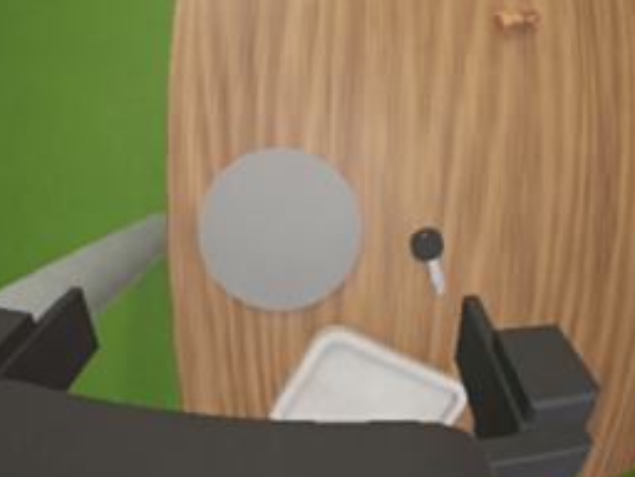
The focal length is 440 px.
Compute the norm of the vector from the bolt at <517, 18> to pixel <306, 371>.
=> Looks like 11.0 inches.
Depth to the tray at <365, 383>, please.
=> Depth: 11.8 inches.
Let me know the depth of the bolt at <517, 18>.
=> Depth: 10.0 inches.
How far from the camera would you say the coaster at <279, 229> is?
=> Maybe 10.8 inches.
